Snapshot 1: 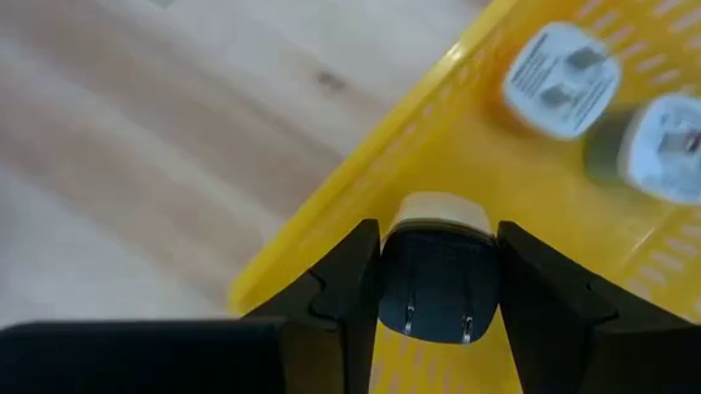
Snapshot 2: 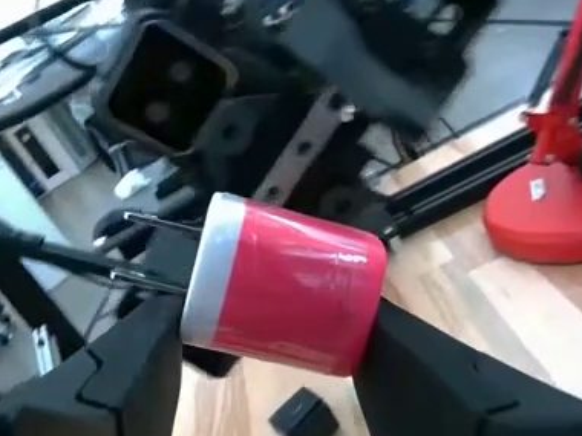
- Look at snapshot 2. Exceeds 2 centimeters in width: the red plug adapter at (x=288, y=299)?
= yes
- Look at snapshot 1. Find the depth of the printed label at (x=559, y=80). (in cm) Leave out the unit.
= 12.0
